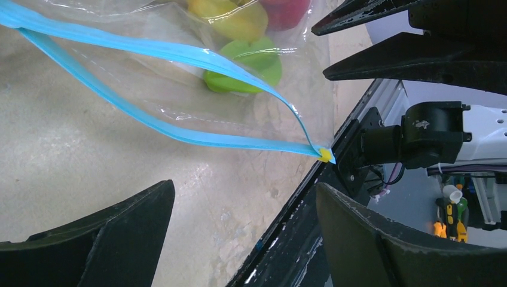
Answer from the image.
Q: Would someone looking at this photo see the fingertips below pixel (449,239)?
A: no
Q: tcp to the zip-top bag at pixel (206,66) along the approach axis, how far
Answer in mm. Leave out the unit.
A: 50
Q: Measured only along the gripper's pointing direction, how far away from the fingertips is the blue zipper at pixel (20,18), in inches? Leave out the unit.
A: 1.6
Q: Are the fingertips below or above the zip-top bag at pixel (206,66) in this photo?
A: below
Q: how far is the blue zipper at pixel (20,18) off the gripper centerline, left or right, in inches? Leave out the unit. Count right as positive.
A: -4.0
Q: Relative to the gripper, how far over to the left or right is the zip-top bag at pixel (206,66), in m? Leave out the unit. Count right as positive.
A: -0.021
